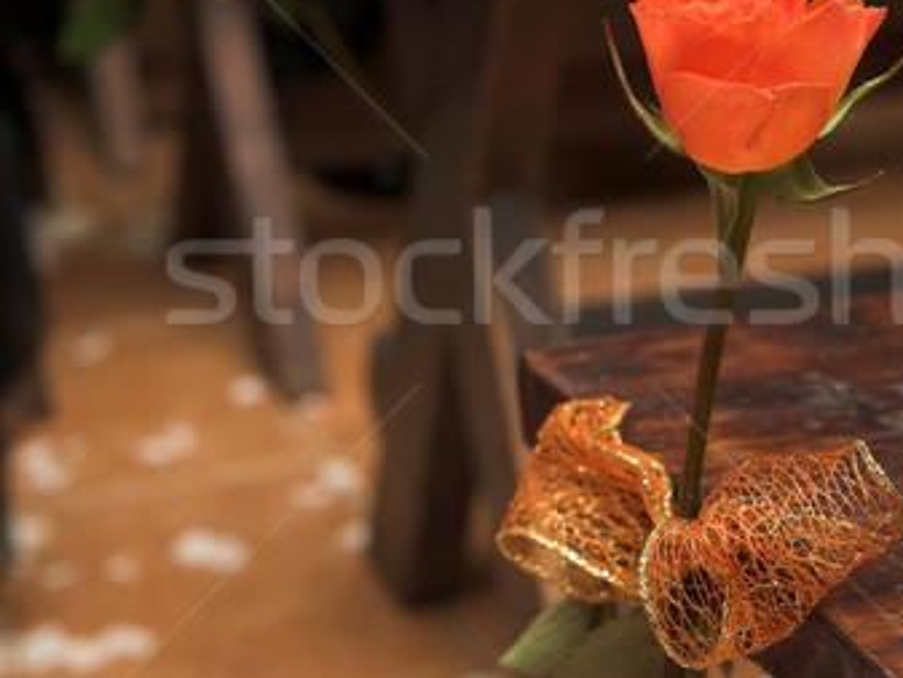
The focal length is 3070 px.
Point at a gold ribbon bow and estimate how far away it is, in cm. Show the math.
Position in the image: (708, 556)
Endpoints: (510, 513), (901, 534)
Size in pixels = √((901 − 510)² + (534 − 513)²) = 392 px
Real size ≈ 10.2 cm
Depth = focal length × real size ÷ size in pixels = 3070 × 10.2 ÷ 392 = 79.9 cm
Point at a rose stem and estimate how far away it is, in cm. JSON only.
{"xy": [687, 513], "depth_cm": 80.5}
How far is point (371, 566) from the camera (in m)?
1.50
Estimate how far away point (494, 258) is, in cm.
130.6
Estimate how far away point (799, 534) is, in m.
0.79
